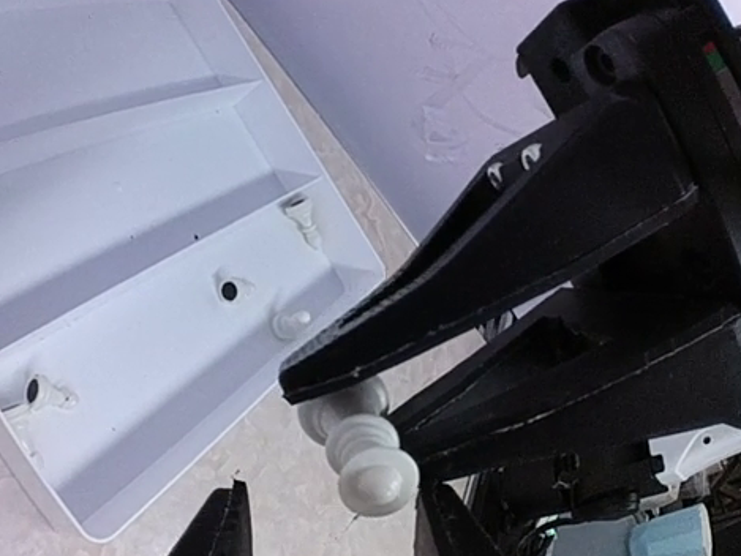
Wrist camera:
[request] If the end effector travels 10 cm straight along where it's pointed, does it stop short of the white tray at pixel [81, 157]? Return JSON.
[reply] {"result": true}
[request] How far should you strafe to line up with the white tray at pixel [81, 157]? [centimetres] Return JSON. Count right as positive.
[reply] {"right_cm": -13.1}
